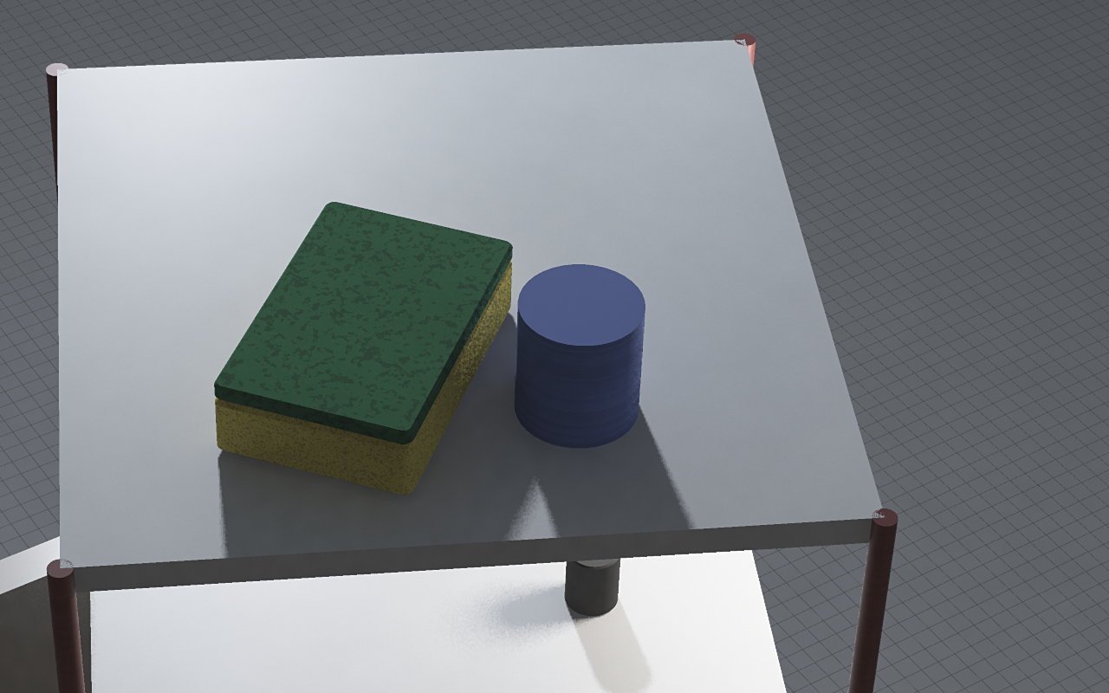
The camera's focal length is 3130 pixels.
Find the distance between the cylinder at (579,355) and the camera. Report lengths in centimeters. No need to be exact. Approx. 100 cm.
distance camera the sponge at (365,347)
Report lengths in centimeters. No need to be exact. Approx. 102 cm.
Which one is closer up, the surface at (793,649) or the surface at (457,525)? The surface at (457,525).
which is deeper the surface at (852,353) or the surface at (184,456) The surface at (852,353).
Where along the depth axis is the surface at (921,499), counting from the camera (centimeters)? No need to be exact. Approx. 279 cm.
